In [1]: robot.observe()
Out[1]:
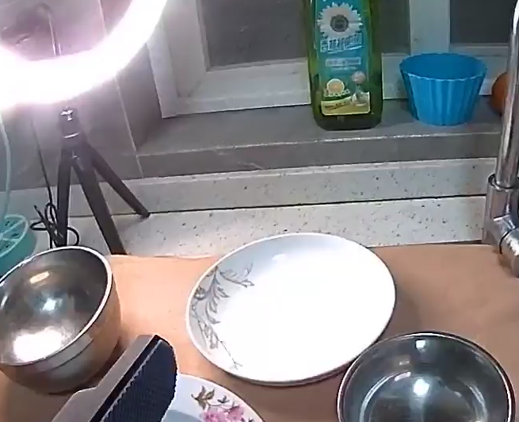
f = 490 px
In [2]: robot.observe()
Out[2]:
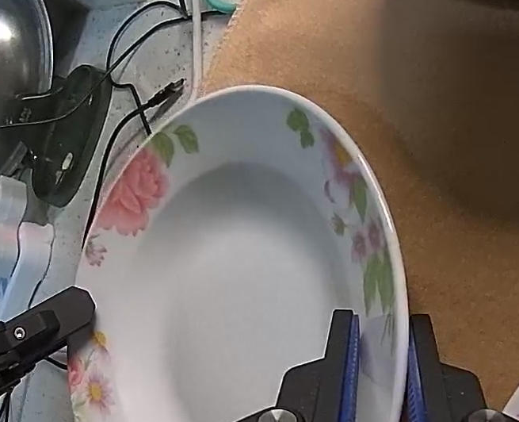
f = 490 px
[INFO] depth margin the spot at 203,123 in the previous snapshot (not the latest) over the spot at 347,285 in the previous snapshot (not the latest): 26.3 cm
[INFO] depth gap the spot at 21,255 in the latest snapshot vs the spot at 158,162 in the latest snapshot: 19.8 cm
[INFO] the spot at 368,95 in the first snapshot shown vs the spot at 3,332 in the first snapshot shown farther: the spot at 368,95 in the first snapshot shown
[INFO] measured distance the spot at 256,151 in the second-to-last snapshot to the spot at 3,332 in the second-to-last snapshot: 37.2 cm
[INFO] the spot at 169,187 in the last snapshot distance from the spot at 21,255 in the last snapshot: 27.1 cm
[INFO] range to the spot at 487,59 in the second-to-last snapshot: 62.3 cm
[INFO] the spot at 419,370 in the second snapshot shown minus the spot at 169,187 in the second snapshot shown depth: -11.8 cm
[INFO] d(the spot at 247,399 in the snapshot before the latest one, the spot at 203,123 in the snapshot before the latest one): 43.4 cm
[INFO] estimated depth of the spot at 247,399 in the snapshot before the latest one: 36.3 cm
